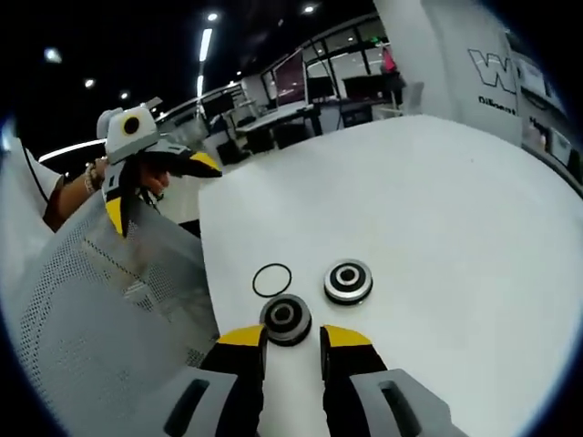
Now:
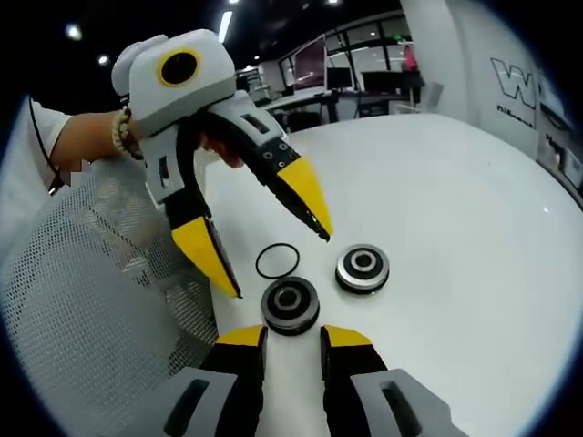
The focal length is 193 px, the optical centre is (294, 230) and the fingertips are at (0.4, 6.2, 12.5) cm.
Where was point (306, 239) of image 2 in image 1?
[296, 258]
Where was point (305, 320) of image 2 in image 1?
[299, 331]
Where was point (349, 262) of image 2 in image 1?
[335, 278]
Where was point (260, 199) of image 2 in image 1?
[251, 221]
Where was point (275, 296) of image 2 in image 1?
[271, 312]
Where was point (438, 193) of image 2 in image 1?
[420, 198]
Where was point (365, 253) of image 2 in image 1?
[349, 268]
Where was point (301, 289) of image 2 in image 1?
[294, 305]
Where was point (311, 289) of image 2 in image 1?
[303, 304]
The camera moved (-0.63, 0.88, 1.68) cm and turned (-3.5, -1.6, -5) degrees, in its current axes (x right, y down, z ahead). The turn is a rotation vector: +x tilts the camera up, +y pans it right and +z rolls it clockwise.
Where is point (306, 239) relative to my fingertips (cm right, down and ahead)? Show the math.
Same point in image 1: (296, 258)
Lens distortion: small
With the camera's turn undone = (296, 258) rotated by (3.5, 1.6, 5) degrees = (299, 246)
Parallax in x = 299 - 306 = -7 px, too small to triangulate
Depth by eye: about 19.5 cm
Right of the camera = (x - centre x) * depth / focal length = (306 - 294) * 19.5 / 193 = 1.2 cm
Down from the camera = (y - centre y) * depth / focal length = (239 - 230) * 19.5 / 193 = 0.9 cm
Offset = (right, down, depth) - fingertips = (1.2, 0.9, 19.5) - (0.4, 6.2, 12.5) = (0.8, -5.3, 7.0) cm
Between the fingers? no
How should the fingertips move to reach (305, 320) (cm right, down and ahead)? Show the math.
Same point in image 1: (299, 331)
Lens distortion: small
With the camera's turn undone = (299, 331) rotated by (3.5, 1.6, 5) degrees = (296, 317)
Parallax in x = 296 - 305 = -9 px, too small to triangulate
Depth by eye: about 11.6 cm
Right of the camera: about 0.7 cm
Down from the camera: about 5.9 cm
Offset = (right, down, depth) - fingertips = (0.7, 5.9, 11.6) - (0.4, 6.2, 12.5) = (0.3, -0.3, -0.9) cm
Between the fingers? yes
